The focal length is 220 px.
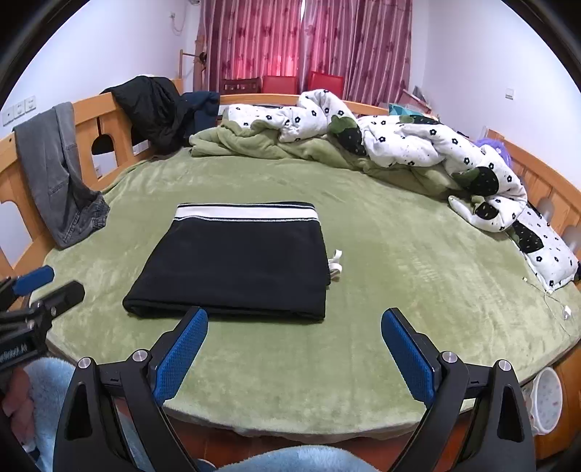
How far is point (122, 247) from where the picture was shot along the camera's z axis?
1.376 feet

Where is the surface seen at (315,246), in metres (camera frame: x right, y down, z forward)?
(0.038, -0.002, 0.392)

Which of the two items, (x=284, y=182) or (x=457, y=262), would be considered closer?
(x=457, y=262)

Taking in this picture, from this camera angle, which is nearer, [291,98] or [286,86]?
[291,98]

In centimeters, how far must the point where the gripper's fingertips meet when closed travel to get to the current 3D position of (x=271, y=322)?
21.4

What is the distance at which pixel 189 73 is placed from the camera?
1.83 meters

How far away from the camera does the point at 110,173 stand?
2.128 feet

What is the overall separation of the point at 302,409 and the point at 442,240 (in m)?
0.55

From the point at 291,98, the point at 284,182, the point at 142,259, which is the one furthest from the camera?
the point at 291,98

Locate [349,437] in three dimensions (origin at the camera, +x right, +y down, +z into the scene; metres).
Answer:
(0.075, 0.257, 0.215)

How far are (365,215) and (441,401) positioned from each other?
581 millimetres

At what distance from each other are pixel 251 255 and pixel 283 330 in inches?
5.37

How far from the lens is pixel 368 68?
69.63 inches

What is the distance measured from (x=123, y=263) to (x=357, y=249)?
516 mm

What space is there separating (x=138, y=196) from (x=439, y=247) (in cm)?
92.4

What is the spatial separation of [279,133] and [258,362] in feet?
2.80

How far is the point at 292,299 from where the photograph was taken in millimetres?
322

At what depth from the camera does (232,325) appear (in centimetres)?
31.5

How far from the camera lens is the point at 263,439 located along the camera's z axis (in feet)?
0.72

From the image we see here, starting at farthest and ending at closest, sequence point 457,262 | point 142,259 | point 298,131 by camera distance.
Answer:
point 298,131, point 457,262, point 142,259

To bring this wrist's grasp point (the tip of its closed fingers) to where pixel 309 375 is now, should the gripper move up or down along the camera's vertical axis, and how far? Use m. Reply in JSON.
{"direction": "down", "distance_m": 0.134}

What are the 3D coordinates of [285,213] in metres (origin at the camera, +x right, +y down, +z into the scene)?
(-0.017, -0.070, 0.452)

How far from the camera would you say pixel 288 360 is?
28.1cm

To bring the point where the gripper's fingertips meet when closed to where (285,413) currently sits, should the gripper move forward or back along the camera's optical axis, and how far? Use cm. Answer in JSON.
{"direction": "forward", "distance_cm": 9.7}

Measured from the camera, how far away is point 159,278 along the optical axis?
31.3 centimetres

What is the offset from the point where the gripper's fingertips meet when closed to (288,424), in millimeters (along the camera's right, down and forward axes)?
(-8, 184, 88)

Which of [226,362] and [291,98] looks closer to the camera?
[226,362]
